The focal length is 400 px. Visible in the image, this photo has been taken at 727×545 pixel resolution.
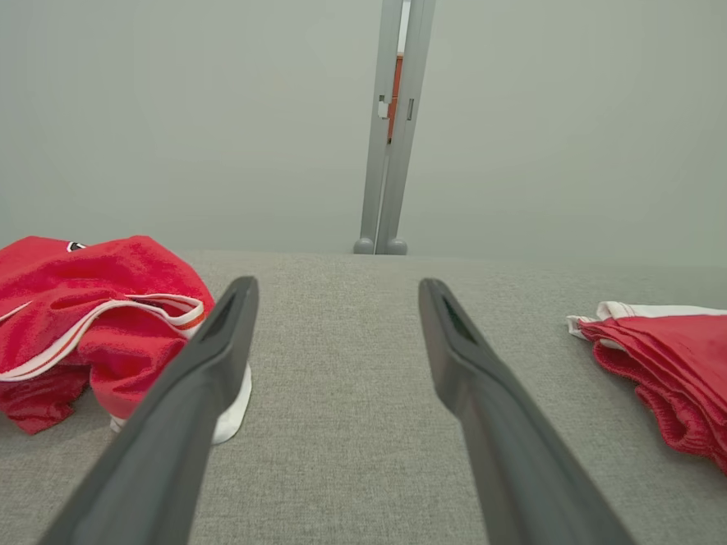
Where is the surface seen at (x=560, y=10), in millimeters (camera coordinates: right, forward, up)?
(311, 646, 416)

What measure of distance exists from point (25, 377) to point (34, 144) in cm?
61.5

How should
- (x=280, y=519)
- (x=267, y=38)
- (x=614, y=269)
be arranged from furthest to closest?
(x=267, y=38) → (x=614, y=269) → (x=280, y=519)

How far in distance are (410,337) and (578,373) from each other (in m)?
0.123

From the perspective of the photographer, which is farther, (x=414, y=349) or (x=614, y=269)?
(x=614, y=269)

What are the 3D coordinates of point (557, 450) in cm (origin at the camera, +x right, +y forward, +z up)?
(3.1, 6.6, -2.8)

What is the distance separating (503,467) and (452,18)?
0.715 meters

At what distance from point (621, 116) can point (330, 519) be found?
2.742 ft

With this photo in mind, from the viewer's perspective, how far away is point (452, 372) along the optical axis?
85 mm

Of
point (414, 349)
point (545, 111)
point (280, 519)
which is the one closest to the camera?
point (280, 519)

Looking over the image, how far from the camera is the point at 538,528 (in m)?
0.056

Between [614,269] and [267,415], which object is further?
[614,269]

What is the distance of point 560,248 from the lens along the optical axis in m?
0.873

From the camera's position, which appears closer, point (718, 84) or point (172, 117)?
point (172, 117)

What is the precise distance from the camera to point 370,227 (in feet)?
2.572

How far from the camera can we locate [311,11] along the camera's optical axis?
588 mm

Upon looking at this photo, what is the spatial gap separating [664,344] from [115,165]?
0.753 m

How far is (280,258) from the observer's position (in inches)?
17.01

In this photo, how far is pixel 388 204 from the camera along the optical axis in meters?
0.767

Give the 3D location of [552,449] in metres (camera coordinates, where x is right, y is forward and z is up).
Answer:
(0.030, 0.066, -0.028)

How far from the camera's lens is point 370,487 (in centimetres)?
21.3

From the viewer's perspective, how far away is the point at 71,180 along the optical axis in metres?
0.636

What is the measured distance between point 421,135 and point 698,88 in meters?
0.510
